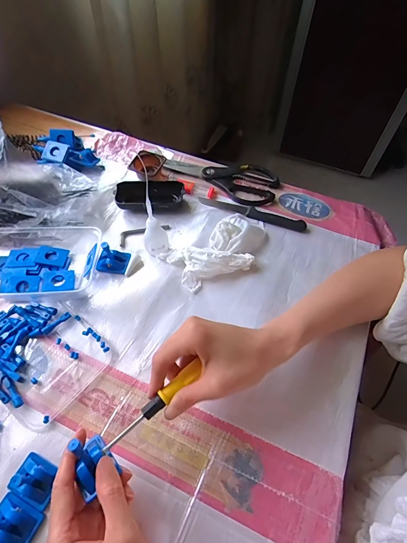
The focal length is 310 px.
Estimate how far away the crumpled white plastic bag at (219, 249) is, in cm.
44.4
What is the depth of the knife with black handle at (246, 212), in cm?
50.8
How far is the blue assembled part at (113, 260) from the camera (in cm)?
42.5
